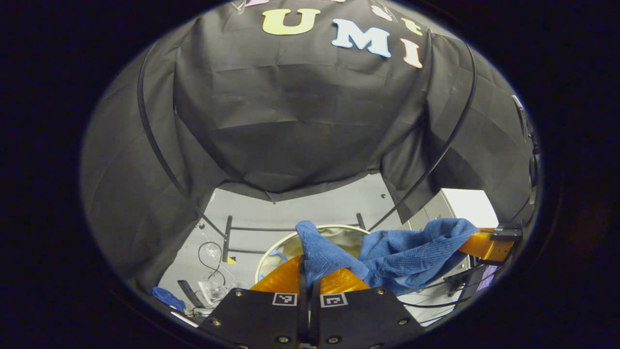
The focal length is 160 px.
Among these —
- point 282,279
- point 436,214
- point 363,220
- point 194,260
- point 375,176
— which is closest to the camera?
point 282,279

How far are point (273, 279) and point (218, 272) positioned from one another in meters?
0.850

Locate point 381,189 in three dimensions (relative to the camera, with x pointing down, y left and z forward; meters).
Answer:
(0.113, -0.571, 1.109)

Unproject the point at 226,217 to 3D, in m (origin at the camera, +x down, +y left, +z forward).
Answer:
(0.293, 0.521, 0.849)

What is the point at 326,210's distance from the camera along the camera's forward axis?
0.969 m

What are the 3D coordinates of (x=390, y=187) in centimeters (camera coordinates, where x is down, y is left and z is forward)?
(9.7, -67.8, 115.2)

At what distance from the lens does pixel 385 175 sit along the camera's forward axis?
3.952 ft

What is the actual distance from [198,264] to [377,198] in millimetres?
1299

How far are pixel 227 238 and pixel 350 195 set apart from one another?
0.865 meters

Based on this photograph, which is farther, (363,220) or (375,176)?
(375,176)

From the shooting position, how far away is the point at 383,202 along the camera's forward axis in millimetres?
1036

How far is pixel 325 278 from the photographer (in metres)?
0.089

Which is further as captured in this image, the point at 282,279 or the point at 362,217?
the point at 362,217

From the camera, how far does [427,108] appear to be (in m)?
0.734

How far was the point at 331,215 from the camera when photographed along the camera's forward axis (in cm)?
94.7

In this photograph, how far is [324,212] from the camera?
95.7cm

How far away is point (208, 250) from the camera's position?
0.663m

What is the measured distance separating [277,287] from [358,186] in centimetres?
111.1

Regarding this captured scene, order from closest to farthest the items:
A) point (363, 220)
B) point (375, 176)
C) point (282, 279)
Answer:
point (282, 279) < point (363, 220) < point (375, 176)

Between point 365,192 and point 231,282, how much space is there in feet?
3.613

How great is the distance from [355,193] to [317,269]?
102.6cm

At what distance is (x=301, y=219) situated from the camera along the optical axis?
2.974 feet

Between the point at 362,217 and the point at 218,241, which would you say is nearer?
the point at 218,241
